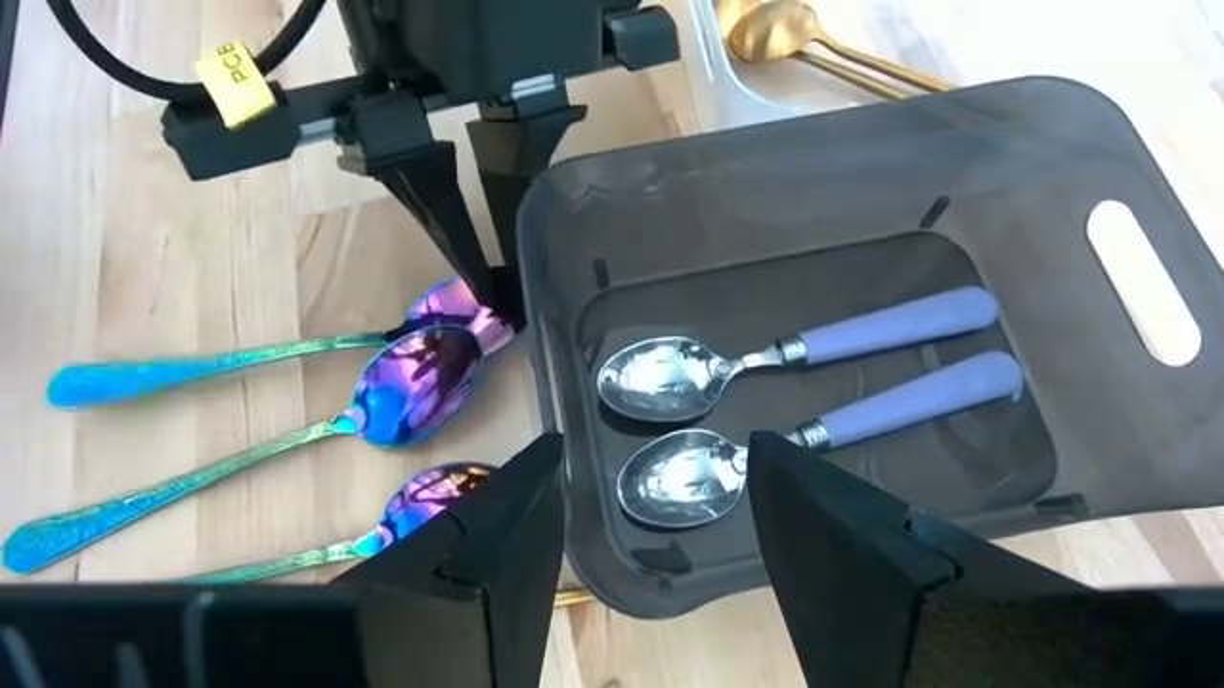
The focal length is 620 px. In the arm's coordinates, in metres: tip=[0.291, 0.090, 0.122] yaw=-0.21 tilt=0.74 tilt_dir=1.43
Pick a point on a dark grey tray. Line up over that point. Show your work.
Dark grey tray: at (995, 155)
Spot straight below the gripper: (659, 523)
Offset right in the picture ≈ 0.127 m
Offset up in the picture ≈ 0.125 m
Picture right, in the arm's axes = (cos(yaw), sin(yaw)) = (cos(-0.21), sin(-0.21)) = (0.978, -0.208)
Picture up, in the arm's axes = (-sin(yaw), cos(yaw)) = (0.208, 0.978)
Move = offset right × picture right + offset up × picture up = 0.127 × (0.978, -0.208) + 0.125 × (0.208, 0.978) = (0.150, 0.096) m
New position = tip + move = (0.291, 0.090) + (0.150, 0.096) = (0.441, 0.186) m
Distance to move = √(0.150² + 0.096²) = 0.178 m
Lined up to begin with (within 0.02 m)? 0.178 ≥ 0.02, so no
